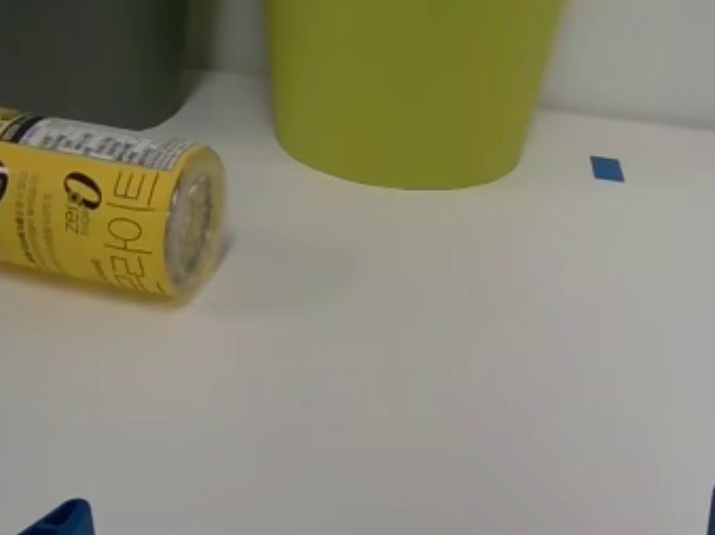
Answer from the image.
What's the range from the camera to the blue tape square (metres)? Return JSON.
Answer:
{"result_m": 0.531}
